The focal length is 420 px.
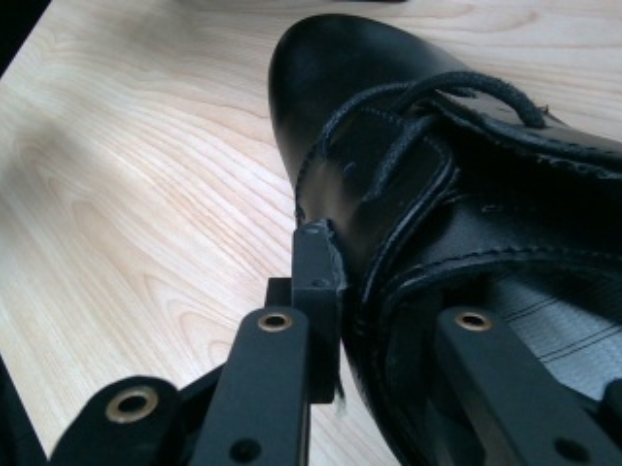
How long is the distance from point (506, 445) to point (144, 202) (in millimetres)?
291

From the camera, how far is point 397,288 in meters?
0.080

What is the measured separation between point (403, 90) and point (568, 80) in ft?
0.349

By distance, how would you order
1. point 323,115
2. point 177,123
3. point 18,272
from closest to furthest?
1. point 323,115
2. point 177,123
3. point 18,272

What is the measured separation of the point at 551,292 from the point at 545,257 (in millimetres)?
77

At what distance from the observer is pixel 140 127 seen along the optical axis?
0.334 metres

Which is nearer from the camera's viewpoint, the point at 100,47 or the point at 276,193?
the point at 276,193

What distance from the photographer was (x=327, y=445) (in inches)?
7.07

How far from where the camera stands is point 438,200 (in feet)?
0.278

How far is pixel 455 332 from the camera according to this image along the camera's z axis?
2.74 inches

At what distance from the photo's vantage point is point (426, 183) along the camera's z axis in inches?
3.37

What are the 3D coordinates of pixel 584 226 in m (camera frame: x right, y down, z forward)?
(0.053, -0.001, 0.081)

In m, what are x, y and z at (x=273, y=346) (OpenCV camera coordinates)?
(-0.006, 0.018, 0.067)

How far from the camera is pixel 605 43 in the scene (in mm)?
178

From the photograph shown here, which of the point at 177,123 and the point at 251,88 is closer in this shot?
the point at 251,88

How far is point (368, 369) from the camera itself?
85 millimetres

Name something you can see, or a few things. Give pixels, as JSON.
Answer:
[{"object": "black leather lace-up shoe", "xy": [360, 88]}]

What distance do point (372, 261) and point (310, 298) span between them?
15 mm
